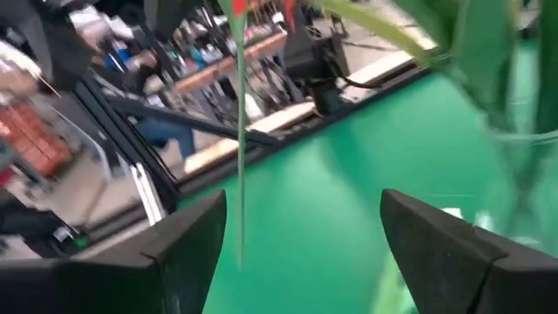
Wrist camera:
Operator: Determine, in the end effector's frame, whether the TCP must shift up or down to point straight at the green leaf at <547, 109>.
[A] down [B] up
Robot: B
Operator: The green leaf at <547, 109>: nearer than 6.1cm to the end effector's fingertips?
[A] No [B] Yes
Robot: A
